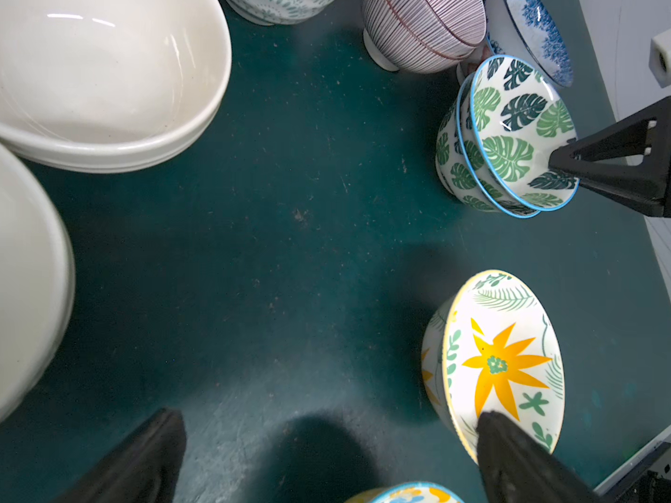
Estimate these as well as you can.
### how far do I still have to push forward to be even with the sprig-patterned bowl at (491, 355)
Report lengths in cm. Leave out the unit.
12.6

### Relative to the gripper's current aim, how far over and up or down is the top plain cream ceramic bowl at (86, 67) in cm? Leave out the unit. Use signs: + is right and up.
-13.0, 9.4

### fingertips to the top plain cream ceramic bowl at (86, 67), forward component along the gripper's pointing direction only in cm? Leave out the unit.
12.8

### Quick one: is the sprig-patterned bowl at (491, 355) leftward of the tool tip? Write 1 for yes and 0 for no.
0

